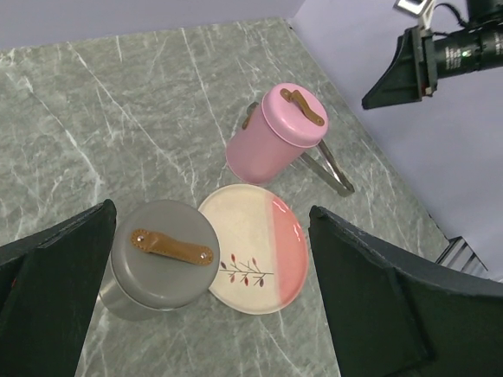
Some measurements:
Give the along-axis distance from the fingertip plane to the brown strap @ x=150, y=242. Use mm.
roughly 65 mm
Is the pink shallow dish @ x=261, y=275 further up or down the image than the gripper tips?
down
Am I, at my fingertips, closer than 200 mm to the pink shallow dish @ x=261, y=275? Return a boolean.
false
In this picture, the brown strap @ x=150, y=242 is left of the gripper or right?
left
